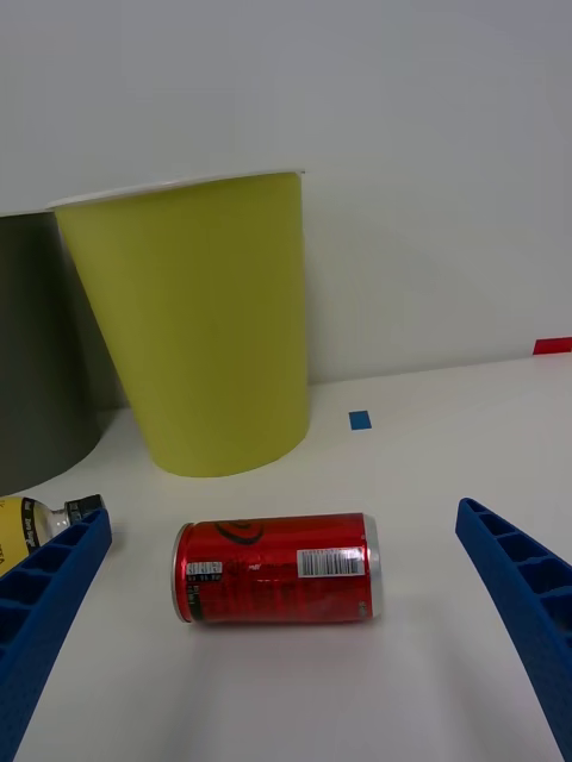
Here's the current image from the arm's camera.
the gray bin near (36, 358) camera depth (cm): 40
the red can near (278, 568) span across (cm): 5
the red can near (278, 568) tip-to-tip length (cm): 10
